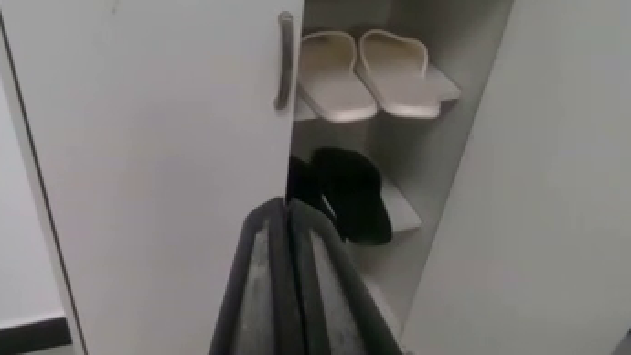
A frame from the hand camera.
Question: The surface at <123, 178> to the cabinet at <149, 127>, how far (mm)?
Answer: roughly 56 millimeters

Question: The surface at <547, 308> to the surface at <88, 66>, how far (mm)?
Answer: roughly 593 millimeters

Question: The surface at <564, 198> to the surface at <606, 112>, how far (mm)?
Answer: roughly 104 millimeters

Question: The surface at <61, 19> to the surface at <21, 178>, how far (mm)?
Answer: roughly 442 millimeters

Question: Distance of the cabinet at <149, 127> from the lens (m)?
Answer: Roughly 0.511 meters.

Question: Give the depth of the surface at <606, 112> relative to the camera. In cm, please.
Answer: Looks like 62.2 centimeters.

